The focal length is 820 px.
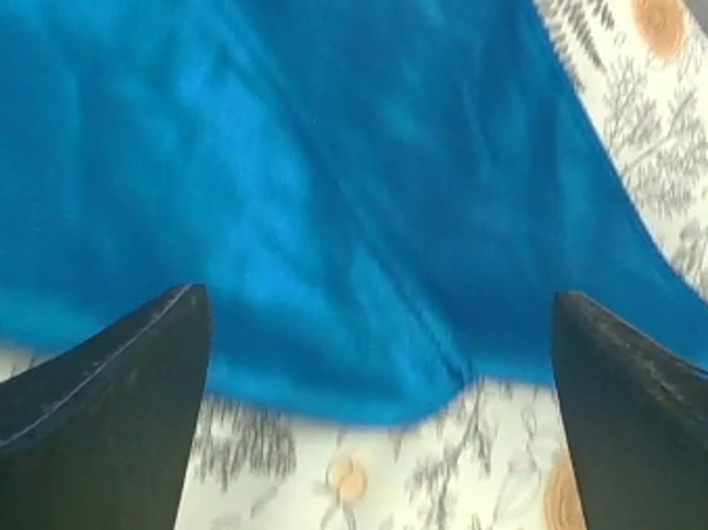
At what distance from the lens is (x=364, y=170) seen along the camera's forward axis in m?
0.250

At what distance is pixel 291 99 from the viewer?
236 millimetres

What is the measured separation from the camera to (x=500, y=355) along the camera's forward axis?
0.271m

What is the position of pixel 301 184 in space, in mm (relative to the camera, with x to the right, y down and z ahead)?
(-15, -23, 234)

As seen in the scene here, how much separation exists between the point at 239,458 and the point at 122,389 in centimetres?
12.2

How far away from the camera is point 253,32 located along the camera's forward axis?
23.0 cm

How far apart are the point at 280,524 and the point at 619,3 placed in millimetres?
256

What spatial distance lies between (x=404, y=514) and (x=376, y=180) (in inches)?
4.00

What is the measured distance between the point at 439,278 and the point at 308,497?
0.079 m

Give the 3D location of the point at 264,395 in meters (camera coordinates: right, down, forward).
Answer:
(-0.023, 0.033, 0.214)

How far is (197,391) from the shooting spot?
0.483 feet

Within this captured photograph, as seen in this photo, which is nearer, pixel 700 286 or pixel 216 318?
pixel 216 318

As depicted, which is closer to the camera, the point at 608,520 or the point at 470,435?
the point at 608,520

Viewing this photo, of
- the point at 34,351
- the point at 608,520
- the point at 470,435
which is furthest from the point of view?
the point at 470,435

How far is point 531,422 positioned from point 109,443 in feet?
0.695

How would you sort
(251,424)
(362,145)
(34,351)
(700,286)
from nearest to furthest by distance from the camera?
(34,351), (251,424), (362,145), (700,286)

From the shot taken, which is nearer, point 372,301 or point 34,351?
point 34,351

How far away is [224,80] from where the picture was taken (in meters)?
0.223

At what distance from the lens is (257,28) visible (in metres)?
0.231

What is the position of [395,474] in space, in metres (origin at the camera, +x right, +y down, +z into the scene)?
(0.013, 0.063, 0.252)

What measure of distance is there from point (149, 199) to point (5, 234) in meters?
0.035

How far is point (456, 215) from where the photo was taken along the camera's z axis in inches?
10.68

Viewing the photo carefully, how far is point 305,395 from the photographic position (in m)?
0.223
